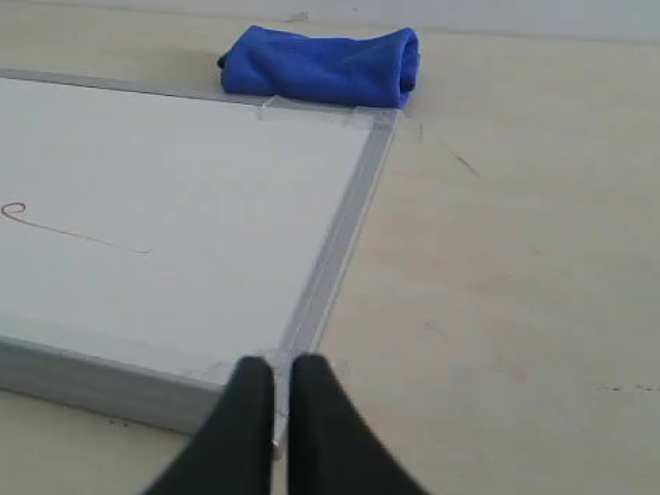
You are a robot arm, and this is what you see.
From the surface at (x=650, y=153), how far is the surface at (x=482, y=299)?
19.6 cm
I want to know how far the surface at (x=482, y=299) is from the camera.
37.6 cm
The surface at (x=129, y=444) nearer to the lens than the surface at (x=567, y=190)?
yes
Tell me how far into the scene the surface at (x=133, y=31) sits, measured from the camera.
67.0 cm
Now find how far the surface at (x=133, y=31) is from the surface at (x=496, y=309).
47.6 cm
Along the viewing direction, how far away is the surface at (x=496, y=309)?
37.0 cm
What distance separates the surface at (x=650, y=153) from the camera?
48.5 cm
